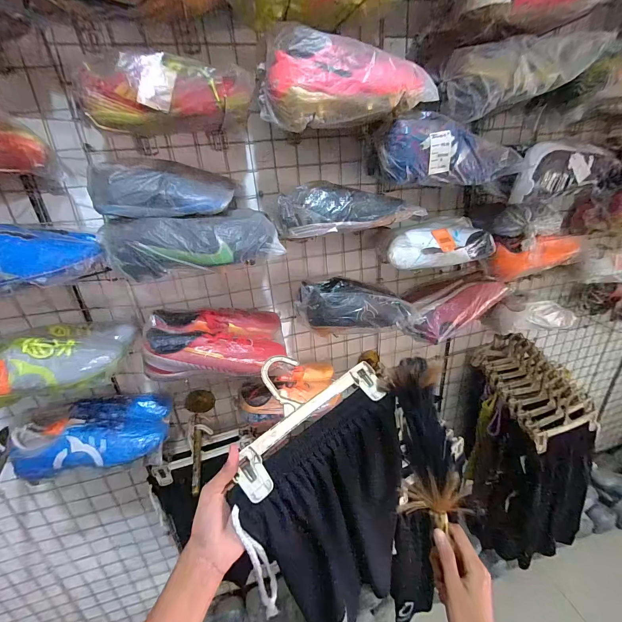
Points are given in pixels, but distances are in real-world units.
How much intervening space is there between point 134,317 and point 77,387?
0.19 meters

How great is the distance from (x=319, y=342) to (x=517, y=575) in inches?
59.53

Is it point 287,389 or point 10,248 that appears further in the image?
point 287,389

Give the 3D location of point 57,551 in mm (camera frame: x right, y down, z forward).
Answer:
(-737, 700, 877)

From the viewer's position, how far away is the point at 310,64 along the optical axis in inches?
17.83

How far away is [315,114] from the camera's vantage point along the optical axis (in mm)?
481

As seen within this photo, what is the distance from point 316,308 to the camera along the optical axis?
635 millimetres

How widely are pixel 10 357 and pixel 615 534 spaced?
224.8 centimetres

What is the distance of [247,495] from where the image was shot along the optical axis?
36.1 cm

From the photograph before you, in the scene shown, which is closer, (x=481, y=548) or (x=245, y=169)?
(x=245, y=169)

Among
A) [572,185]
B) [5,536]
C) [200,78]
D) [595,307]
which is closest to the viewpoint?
[200,78]

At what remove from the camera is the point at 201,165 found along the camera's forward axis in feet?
1.99

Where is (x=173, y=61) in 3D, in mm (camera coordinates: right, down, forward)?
(-190, -343, 414)

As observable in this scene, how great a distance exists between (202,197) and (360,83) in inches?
12.06

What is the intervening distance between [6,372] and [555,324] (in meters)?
1.21

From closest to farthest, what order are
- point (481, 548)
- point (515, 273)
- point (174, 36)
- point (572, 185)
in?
1. point (174, 36)
2. point (572, 185)
3. point (515, 273)
4. point (481, 548)

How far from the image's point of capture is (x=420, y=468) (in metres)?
0.42

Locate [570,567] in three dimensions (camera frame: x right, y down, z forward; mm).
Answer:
(1158, 1145, 1343)

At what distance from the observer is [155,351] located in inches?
21.73

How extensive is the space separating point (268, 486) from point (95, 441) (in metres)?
0.42

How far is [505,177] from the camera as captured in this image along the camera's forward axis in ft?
2.05

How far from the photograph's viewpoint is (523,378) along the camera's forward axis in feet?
3.05

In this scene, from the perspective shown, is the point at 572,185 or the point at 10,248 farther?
the point at 572,185
